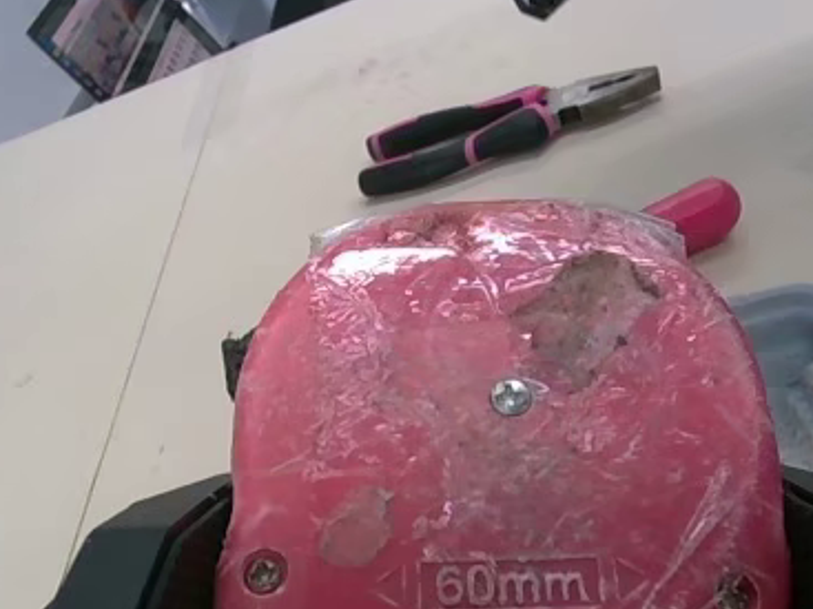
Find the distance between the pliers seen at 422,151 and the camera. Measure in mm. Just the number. 434
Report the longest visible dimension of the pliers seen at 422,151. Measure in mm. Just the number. 151
